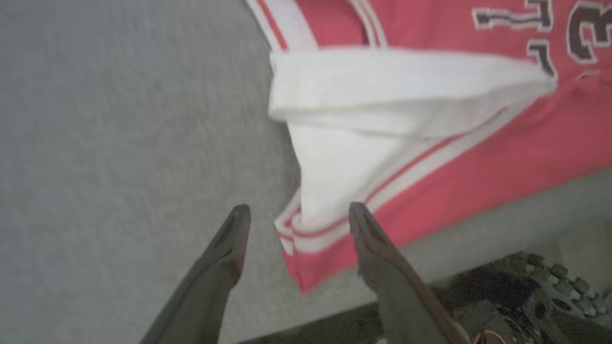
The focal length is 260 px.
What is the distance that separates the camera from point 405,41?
15.3 centimetres

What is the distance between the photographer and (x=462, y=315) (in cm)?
39.3

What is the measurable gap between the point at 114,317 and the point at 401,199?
0.518 ft

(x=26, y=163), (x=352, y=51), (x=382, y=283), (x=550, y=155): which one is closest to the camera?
(x=382, y=283)

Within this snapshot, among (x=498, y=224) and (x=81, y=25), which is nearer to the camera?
(x=81, y=25)

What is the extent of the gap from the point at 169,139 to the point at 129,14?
2.27 inches

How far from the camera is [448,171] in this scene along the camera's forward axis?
6.03 inches

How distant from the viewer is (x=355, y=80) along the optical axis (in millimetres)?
138

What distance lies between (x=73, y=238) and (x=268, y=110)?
10.5 cm

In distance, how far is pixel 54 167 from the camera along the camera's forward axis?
0.10m

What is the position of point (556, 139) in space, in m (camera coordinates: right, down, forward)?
(0.170, -0.022, 0.171)

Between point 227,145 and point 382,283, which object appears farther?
point 227,145

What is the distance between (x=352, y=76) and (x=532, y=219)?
0.16 m

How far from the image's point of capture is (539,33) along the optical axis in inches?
6.77

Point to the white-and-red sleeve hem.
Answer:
(325,235)

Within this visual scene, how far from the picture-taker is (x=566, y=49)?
6.90 inches

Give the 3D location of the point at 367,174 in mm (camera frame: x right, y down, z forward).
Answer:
(33, 2, 138)

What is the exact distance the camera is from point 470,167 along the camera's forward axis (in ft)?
0.51
